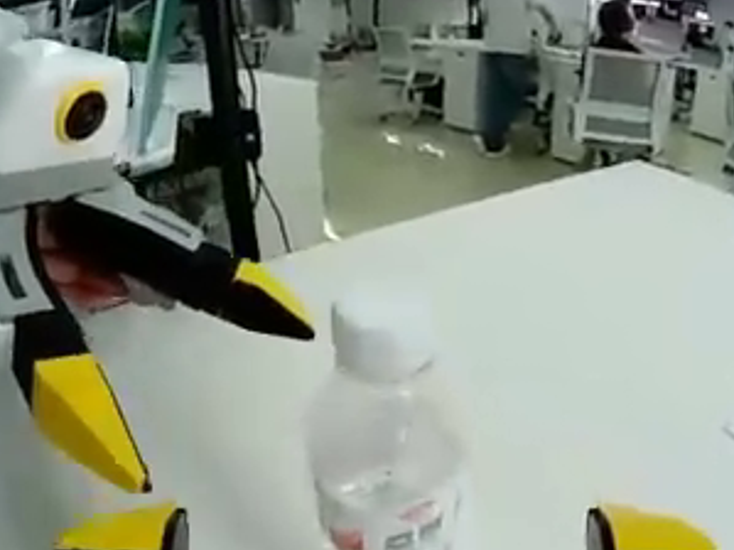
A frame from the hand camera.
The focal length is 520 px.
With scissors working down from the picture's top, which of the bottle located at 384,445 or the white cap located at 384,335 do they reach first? the white cap
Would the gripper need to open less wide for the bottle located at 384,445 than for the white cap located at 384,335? no
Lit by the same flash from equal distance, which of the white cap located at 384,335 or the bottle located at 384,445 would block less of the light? the white cap
